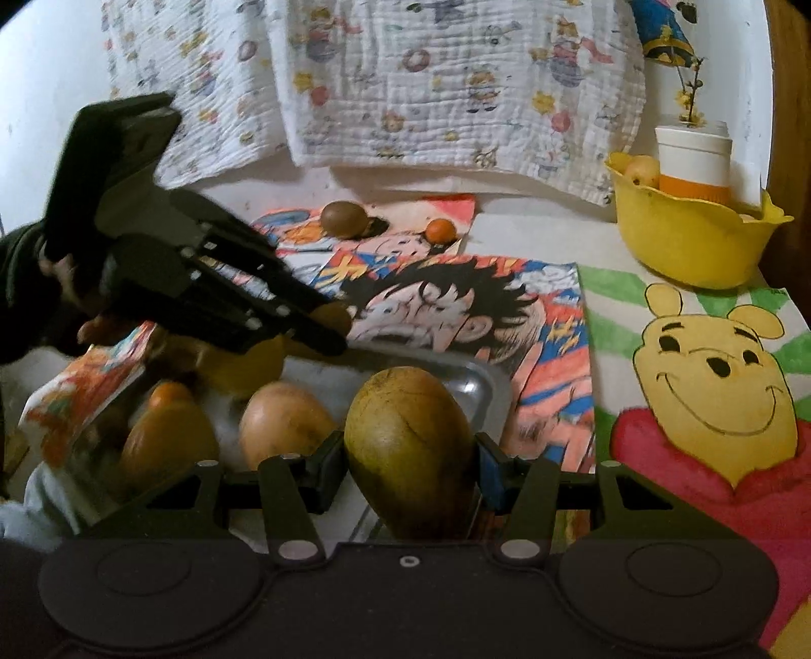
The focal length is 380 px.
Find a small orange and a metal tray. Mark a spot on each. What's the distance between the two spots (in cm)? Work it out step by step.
Small orange: at (440, 232), depth ≈ 41.7 cm
Metal tray: at (480, 388), depth ≈ 23.1 cm
Gap in the image plane ≈ 15.7 cm
Depth gap = 41.7 − 23.1 = 18.6 cm
Straight-line distance = √(gap in the image plane² + depth gap²) = √(15.7² + 18.6²) = 24.3 cm
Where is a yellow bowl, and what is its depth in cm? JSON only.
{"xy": [699, 243], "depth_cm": 25.0}
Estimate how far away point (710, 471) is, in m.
0.161
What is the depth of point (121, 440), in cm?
22.4
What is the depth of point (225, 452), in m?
0.219
